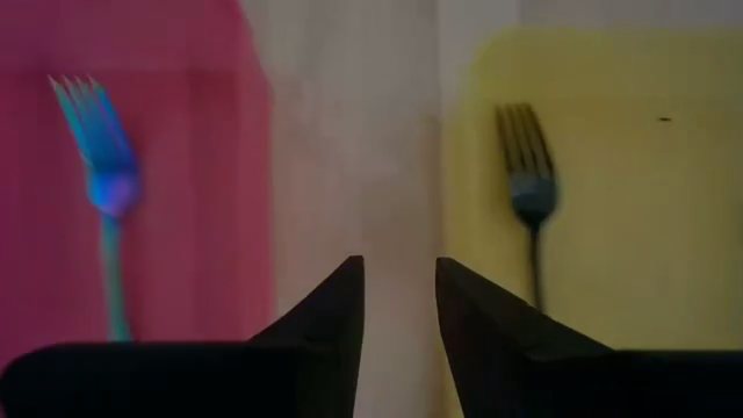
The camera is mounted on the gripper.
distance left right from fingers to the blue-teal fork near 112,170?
Left: 0.153 m

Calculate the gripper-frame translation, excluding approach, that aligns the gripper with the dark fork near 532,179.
Right: 0.076 m, up: 0.002 m

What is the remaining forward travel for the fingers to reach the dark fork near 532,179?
0.103 m

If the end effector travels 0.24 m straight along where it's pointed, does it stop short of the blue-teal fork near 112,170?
No

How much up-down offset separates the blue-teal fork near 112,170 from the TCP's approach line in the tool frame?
Up: 0.008 m

